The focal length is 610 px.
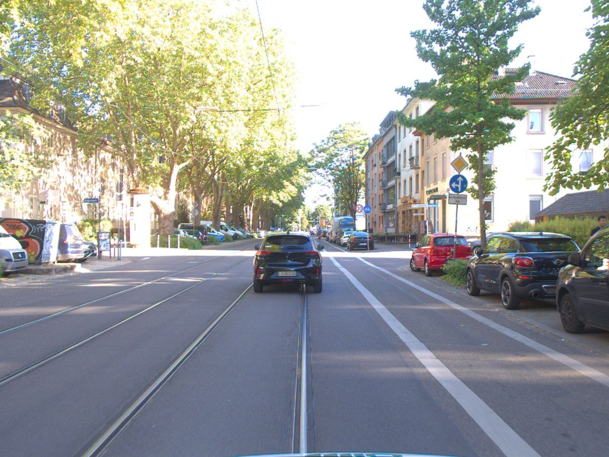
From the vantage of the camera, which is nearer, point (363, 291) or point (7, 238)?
point (363, 291)

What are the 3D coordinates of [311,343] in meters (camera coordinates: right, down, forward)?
(0.11, 1.51, 8.53)

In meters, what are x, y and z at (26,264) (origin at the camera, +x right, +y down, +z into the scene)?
(-9.04, 1.13, 20.23)

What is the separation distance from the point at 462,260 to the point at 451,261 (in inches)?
14.9

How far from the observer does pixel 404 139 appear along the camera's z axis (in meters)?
66.1

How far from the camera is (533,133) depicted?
41699 millimetres

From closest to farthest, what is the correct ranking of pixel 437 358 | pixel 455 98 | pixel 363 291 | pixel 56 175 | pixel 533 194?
pixel 437 358, pixel 363 291, pixel 455 98, pixel 533 194, pixel 56 175

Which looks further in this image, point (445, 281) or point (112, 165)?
point (112, 165)

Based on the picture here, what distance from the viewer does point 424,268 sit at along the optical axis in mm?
21888

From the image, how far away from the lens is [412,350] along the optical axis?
8005 mm

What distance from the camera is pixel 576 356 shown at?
7.98 m

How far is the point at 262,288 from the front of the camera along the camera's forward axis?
14.7 meters

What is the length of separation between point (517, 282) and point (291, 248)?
16.6 ft

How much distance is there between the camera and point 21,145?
148ft

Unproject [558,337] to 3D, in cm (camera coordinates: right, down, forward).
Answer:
(401, 164, 962)

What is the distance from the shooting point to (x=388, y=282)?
19198 millimetres

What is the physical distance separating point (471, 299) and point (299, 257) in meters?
4.27

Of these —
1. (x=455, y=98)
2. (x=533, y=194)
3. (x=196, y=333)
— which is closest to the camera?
(x=196, y=333)

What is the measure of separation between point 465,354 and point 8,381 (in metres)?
5.32

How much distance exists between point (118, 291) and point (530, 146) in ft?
110

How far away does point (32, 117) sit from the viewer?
49.6 metres

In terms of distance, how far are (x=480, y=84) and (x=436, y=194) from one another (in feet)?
94.7

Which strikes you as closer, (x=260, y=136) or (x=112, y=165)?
(x=260, y=136)
